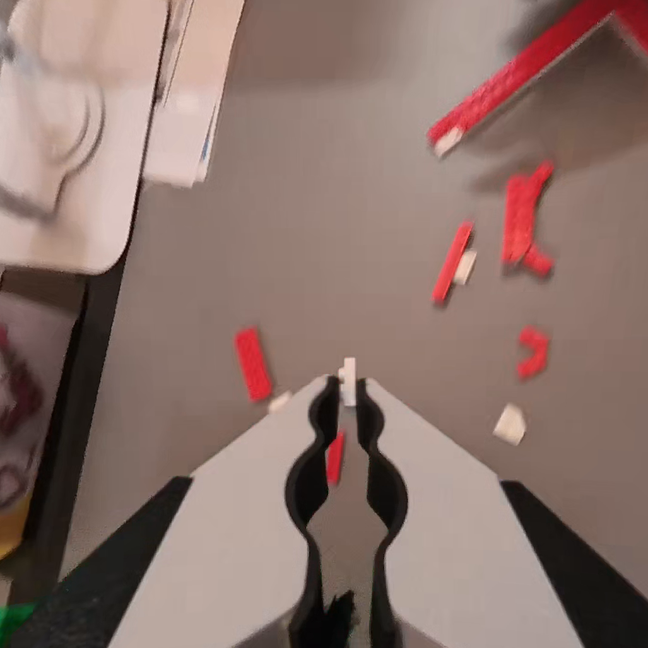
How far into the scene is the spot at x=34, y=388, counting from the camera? 39.9 cm
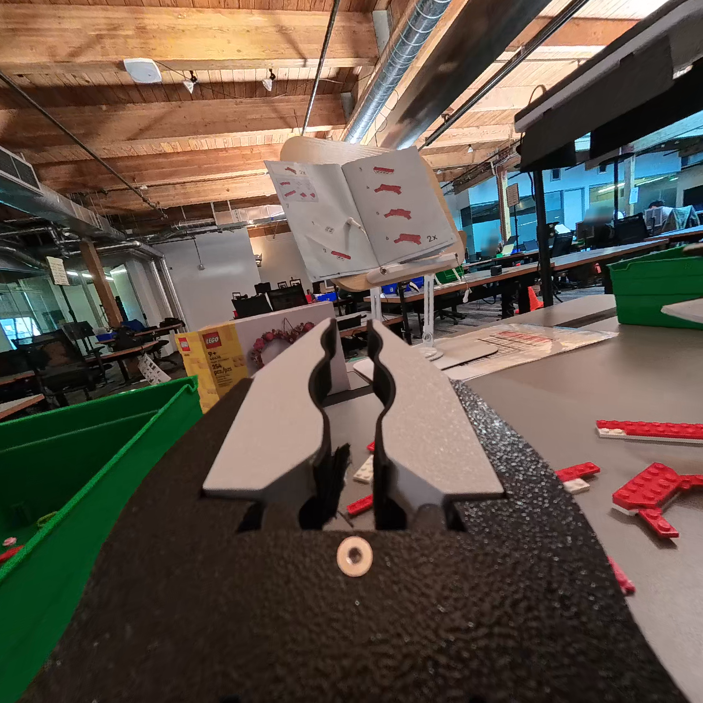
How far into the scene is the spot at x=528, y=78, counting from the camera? 450.3 cm
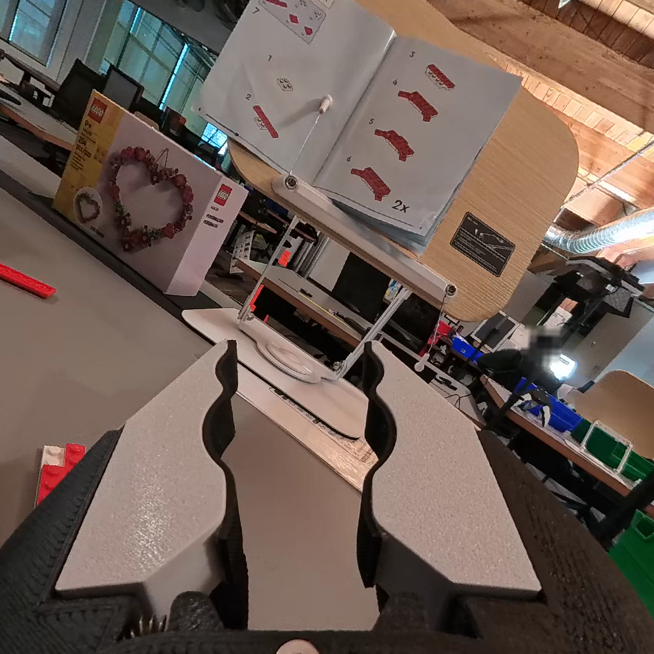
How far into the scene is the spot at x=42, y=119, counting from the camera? 222.3 cm
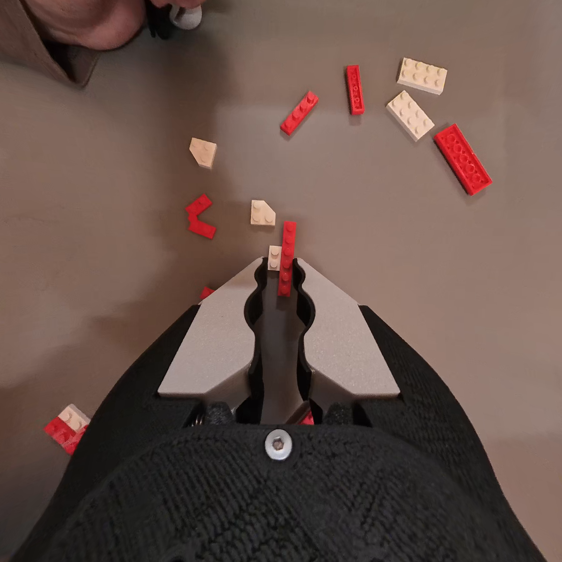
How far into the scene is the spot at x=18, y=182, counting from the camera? 14.9 cm
